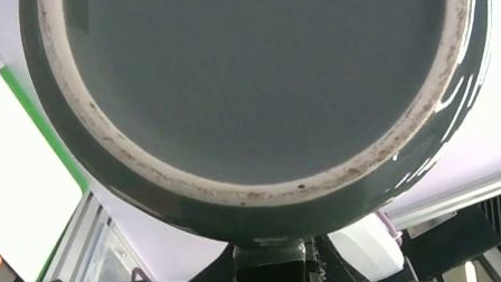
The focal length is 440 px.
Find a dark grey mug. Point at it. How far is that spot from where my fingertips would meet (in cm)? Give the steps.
Where the fingertips would meet: at (279, 228), depth ≈ 14.9 cm
Dark grey mug: at (257, 68), depth ≈ 8.8 cm
Forward = object depth - fingertip depth = 8.8 - 14.9 = -6.1 cm
Right of the fingertips ≈ -0.3 cm
Down from the fingertips ≈ -3.9 cm
Total distance = sqrt(forward^2 + right^2 + down^2) = sqrt((-6.1)^2 + (-0.3)^2 + (-3.9)^2) = 7.2 cm
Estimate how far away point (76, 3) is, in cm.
8.6
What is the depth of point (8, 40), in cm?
61.9
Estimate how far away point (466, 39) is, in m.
0.085
